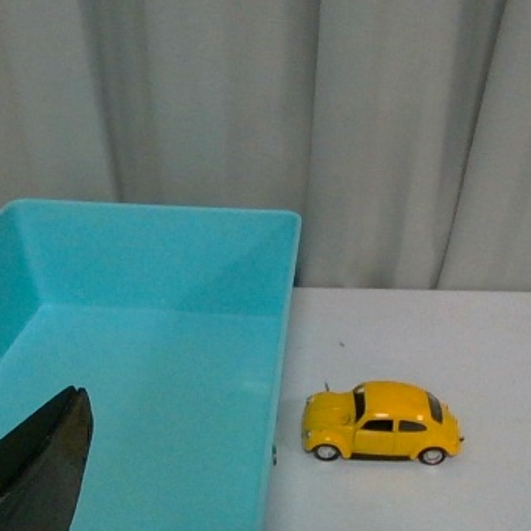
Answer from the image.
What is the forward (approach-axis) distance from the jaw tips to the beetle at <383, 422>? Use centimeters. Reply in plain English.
The approach-axis offset between the TCP and the beetle at <383, 422> is 21.6 centimeters.
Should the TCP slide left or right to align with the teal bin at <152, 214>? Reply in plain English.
The teal bin at <152, 214> is positioned to the gripper's left.
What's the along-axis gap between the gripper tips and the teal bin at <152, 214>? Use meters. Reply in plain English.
For the fingertips to be even with the teal bin at <152, 214>, the arm must advance 0.373 meters.
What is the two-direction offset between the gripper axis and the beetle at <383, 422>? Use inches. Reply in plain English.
Aligning the claw with the beetle at <383, 422> in the gripper's own frame takes 2.4 inches right and 8.6 inches down.
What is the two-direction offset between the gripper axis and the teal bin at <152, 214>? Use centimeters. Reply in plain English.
In the gripper's frame, pointing the fingers straight at the teal bin at <152, 214> calls for a shift of 10.7 centimeters left and 14.8 centimeters down.
